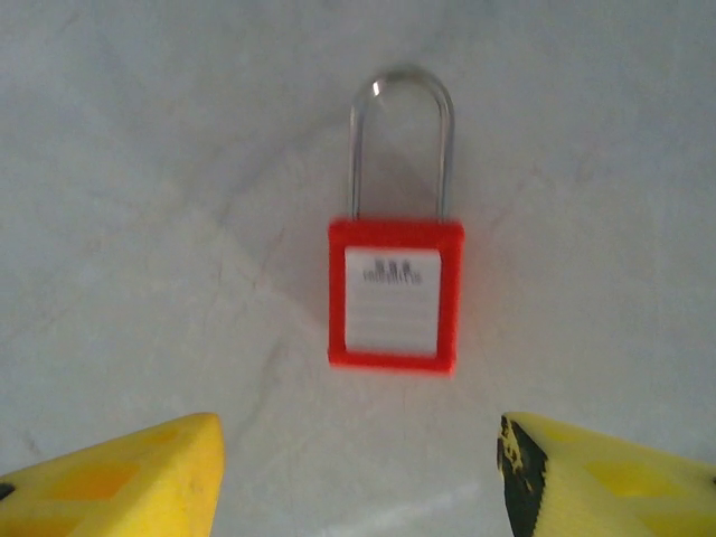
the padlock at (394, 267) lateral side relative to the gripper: right
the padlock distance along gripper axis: 4cm
